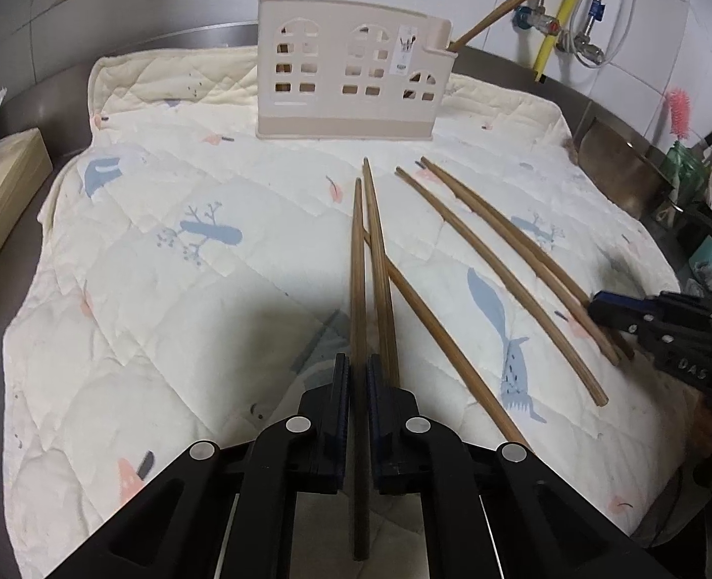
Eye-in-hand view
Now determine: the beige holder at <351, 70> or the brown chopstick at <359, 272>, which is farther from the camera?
The beige holder

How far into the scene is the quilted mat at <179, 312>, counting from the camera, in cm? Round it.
About 14 cm

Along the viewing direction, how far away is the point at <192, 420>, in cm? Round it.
About 11 cm

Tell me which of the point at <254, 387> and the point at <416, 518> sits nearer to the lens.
The point at <416, 518>

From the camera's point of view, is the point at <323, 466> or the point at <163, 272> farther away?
The point at <163, 272>

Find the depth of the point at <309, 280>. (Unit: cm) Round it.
About 17 cm

